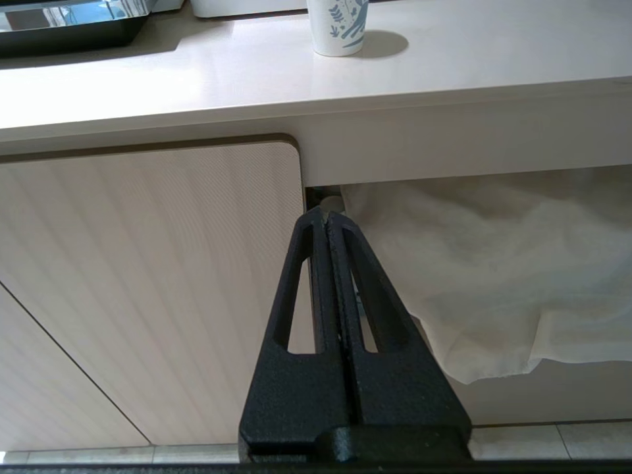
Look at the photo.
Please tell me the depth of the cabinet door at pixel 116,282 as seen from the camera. The depth is 54.3 centimeters.
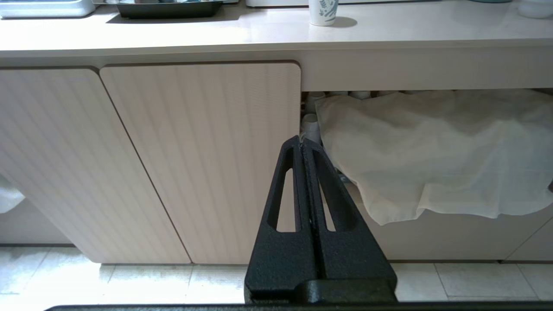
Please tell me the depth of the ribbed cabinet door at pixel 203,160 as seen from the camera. The depth is 71.7 centimeters.
